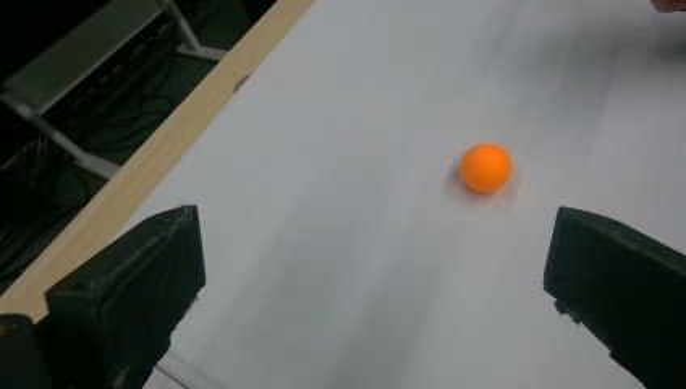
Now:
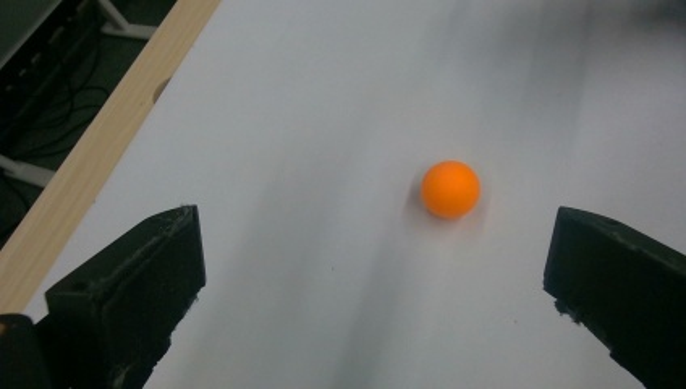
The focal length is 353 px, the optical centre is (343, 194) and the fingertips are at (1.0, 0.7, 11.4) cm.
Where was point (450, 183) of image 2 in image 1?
[486, 162]
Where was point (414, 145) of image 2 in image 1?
[457, 137]
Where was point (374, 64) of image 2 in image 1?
[427, 71]
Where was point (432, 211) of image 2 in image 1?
[469, 185]
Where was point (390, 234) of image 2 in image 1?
[427, 210]
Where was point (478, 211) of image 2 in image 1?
[509, 189]
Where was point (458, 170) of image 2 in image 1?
[494, 152]
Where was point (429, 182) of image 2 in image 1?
[468, 160]
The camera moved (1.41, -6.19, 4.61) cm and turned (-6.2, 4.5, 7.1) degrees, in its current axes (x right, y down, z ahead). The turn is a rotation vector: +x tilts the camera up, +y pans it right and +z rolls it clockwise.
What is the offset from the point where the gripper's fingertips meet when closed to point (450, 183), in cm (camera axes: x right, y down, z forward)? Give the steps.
Same point in image 1: (486, 162)
Lens distortion: small
Corrected for the turn = (486, 162) rotated by (6.2, -4.5, -7.1) degrees = (450, 109)
Disparity in y = 109 - 183 = -74 px
Pixels from centre = 109 - 194 = -85 px
Depth = (focal length × move down - pixels from centre × move ahead) / disparity = (353 × (-6.19) - (-85) × 4.61) / (-74) = (-2185.07 - (-391.85)) / (-74) = -1793.22 / (-74) = 24.2 cm
Right of the camera = (x - centre x) × depth / focal length = (450 - 343) × 24.2 / 353 = 7.3 cm
Down from the camera = (y - centre y) × depth / focal length = (183 - 194) × 24.2 / 353 = -0.8 cm
Offset = (right, down, depth) - fingertips = (7.3, -0.8, 24.2) - (1.0, 0.7, 11.4) = (6.3, -1.5, 12.8) cm
Between the fingers? no
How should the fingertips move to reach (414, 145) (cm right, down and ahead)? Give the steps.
Same point in image 1: (457, 137)
Lens distortion: small
Corrected for the turn = (457, 137) rotated by (6.2, -4.5, -7.1) degrees = (419, 87)
Disparity in y = 87 - 145 = -58 px
Pixels from centre = 87 - 194 = -107 px
Depth = (focal length × move down - pixels from centre × move ahead) / disparity = (353 × (-6.19) - (-107) × 4.61) / (-58) = (-2185.07 - (-493.27)) / (-58) = -1691.8 / (-58) = 29.2 cm
Right of the camera = (x - centre x) × depth / focal length = (414 - 343) × 29.2 / 353 = 5.9 cm
Down from the camera = (y - centre y) × depth / focal length = (145 - 194) × 29.2 / 353 = -4.1 cm
Offset = (right, down, depth) - fingertips = (5.9, -4.1, 29.2) - (1.0, 0.7, 11.4) = (4.9, -4.8, 17.8) cm
Between the fingers? no
